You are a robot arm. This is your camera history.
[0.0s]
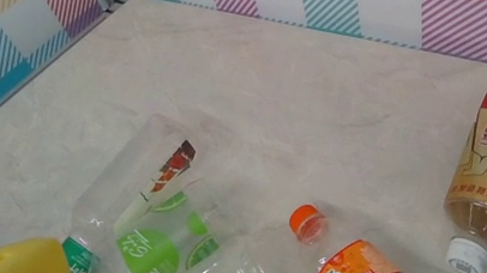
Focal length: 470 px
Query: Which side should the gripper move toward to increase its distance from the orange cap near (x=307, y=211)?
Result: Left.
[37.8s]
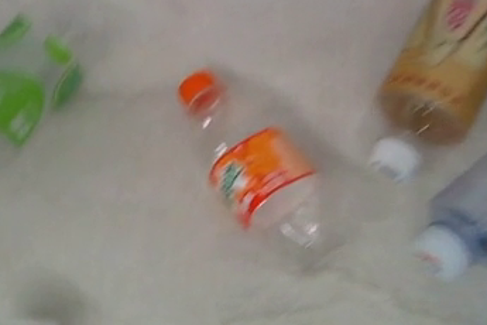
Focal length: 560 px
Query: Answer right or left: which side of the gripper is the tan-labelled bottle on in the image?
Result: Right.
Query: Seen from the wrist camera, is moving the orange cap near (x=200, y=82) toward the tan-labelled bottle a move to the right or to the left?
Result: Right.
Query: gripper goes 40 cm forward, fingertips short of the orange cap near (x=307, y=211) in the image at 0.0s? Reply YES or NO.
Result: NO.
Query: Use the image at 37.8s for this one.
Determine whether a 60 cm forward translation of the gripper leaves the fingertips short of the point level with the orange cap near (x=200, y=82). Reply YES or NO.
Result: NO.
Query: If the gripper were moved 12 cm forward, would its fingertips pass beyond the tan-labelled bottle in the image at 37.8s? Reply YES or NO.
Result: NO.
